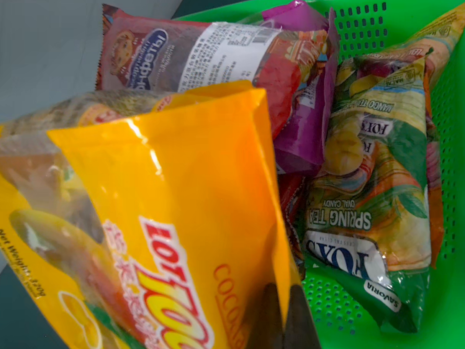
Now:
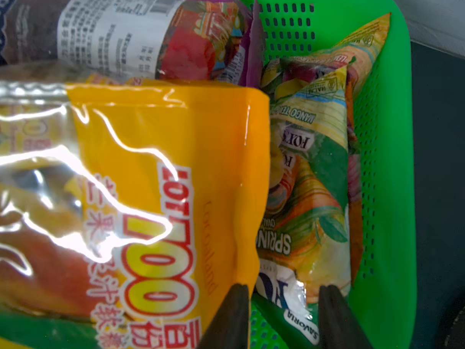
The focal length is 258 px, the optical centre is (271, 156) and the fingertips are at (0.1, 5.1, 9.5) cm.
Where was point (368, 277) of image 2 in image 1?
[450, 256]
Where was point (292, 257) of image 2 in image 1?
[372, 231]
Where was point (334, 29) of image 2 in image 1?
[408, 23]
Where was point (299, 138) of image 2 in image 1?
[378, 126]
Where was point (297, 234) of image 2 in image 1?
[377, 211]
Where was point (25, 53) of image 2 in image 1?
[161, 77]
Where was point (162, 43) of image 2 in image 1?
[257, 67]
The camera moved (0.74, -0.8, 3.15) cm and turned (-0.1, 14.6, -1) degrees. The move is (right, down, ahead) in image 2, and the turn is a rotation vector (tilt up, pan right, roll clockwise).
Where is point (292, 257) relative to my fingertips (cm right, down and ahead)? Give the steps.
Same point in image 1: (372, 231)
Lens distortion: small
Corrected for the turn = (372, 231) rotated by (0.1, -14.6, 1) degrees = (300, 227)
Parallax in y = 227 - 257 = -30 px
Pixels from centre = 227 - 156 = 71 px
Depth = (focal length * move down - pixels from centre * move ahead) / parallax = (258 * (-0.8) - 71 * 3.15) / (-30) = (-206.4 - 223.65) / (-30) = -430.05 / (-30) = 14.3 cm
Right of the camera: about 1.1 cm
Down from the camera: about 5.2 cm
Offset = (right, down, depth) - fingertips = (1.1, 5.2, 14.3) - (0.1, 5.1, 9.5) = (1.0, 0.1, 4.8) cm
Would closing now pinch that exact spot? no
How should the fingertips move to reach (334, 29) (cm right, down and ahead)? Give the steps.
Same point in image 1: (408, 23)
Lens distortion: small
Corrected for the turn = (408, 23) rotated by (0.1, -14.6, 1) degrees = (334, 37)
Parallax in y = 37 - 29 = 8 px, too small to triangulate
Depth by eye: about 22.3 cm
Right of the camera: about 5.4 cm
Down from the camera: about -10.2 cm
Offset = (right, down, depth) - fingertips = (5.4, -10.2, 22.3) - (0.1, 5.1, 9.5) = (5.3, -15.3, 12.8) cm
Would closing now pinch that exact spot? no
